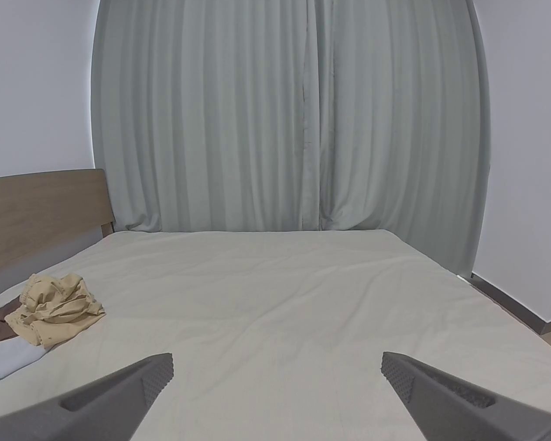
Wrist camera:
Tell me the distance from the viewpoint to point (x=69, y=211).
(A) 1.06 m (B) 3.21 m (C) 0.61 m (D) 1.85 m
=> (A)
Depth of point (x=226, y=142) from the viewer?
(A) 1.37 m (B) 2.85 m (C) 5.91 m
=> (A)
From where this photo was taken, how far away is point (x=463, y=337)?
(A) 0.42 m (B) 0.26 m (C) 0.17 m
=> (A)
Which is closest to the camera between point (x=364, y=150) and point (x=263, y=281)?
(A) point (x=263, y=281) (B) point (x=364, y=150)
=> (A)
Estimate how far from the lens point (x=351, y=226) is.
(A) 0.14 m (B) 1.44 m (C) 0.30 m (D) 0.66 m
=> (B)
